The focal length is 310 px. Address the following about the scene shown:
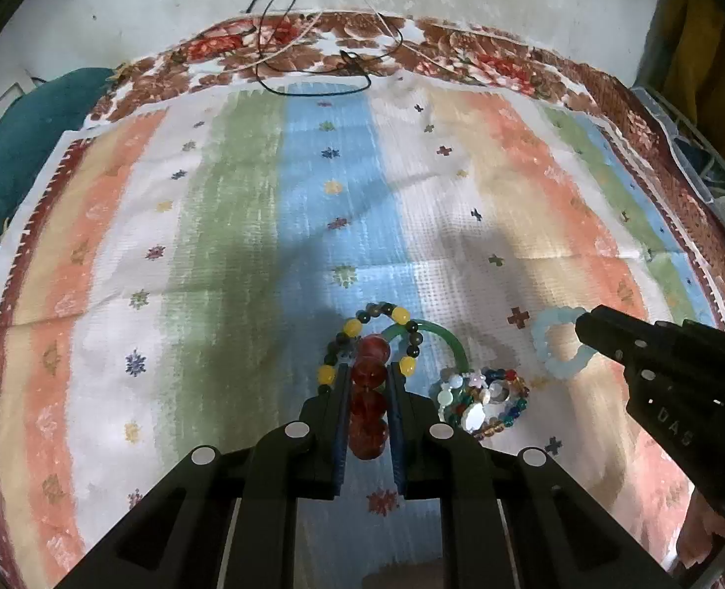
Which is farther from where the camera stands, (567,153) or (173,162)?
(567,153)

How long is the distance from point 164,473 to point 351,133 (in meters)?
0.409

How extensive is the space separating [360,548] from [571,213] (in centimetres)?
42.6

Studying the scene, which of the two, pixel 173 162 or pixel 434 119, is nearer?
pixel 173 162

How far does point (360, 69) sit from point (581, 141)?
1.531 feet

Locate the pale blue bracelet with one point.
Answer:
[556, 344]

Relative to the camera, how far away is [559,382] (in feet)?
0.705

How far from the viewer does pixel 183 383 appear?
7.72 inches

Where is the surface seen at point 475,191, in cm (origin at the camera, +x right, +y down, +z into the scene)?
(12.6, -11.5, 31.1)

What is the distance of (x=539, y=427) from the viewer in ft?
0.644

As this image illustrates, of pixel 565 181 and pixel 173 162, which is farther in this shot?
pixel 565 181

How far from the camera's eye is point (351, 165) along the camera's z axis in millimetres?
321

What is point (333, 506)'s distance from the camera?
0.167 metres

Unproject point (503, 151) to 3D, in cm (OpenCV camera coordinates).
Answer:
(20.0, -20.6, 36.9)

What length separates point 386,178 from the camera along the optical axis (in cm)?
31.2

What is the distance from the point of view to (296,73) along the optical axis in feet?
1.471

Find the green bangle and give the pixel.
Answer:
(450,342)

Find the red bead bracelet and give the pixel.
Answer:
(370,369)

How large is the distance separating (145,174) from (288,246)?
0.828 feet

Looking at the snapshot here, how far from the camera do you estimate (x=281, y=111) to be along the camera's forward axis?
1.223 ft
